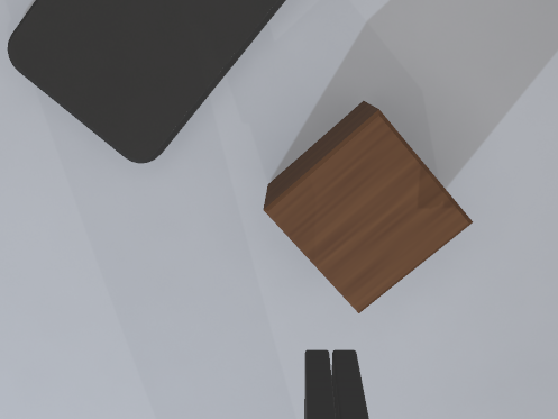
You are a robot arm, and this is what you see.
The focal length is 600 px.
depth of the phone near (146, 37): 23.0 cm
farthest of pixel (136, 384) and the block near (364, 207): pixel (136, 384)
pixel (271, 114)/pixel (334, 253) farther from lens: pixel (271, 114)
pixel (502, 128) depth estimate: 24.4 cm
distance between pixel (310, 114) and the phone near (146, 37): 6.9 cm
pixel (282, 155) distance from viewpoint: 24.8 cm
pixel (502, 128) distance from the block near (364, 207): 8.0 cm
